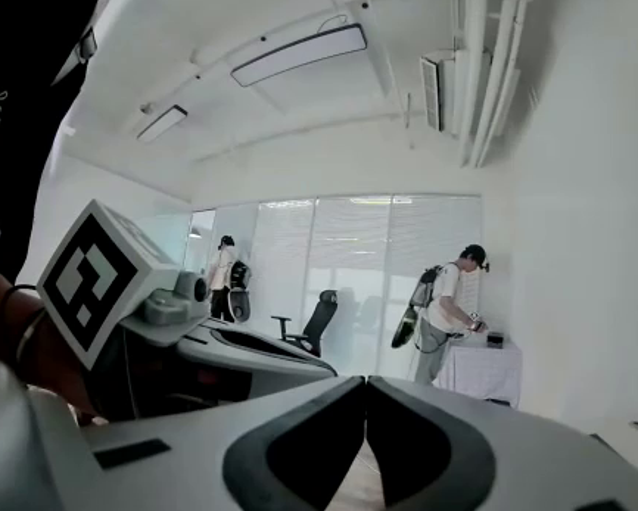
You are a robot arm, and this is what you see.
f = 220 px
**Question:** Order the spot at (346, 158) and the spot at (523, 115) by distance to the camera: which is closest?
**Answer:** Pretty sure it's the spot at (523, 115).

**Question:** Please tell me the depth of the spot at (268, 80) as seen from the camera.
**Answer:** It's 2.5 m away.

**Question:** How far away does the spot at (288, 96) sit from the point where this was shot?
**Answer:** Close to 2.7 m.

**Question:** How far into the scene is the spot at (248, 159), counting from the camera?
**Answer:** 3.8 m from the camera.

